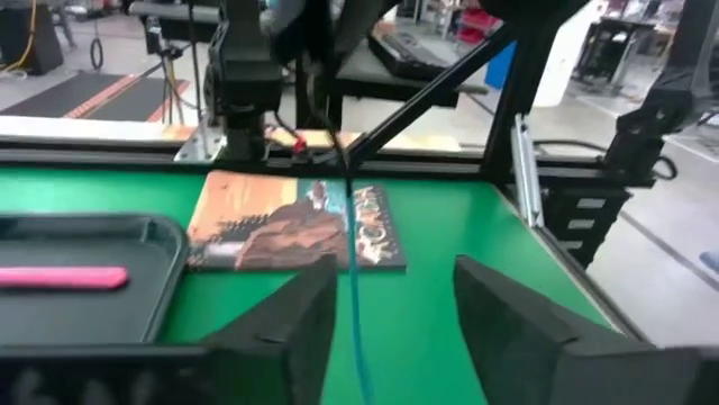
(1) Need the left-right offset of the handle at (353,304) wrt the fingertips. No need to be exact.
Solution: left 0.02 m
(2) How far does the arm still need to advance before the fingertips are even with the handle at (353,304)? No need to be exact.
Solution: roughly 0.18 m
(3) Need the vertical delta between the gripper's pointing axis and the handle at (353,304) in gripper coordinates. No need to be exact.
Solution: down 0.14 m
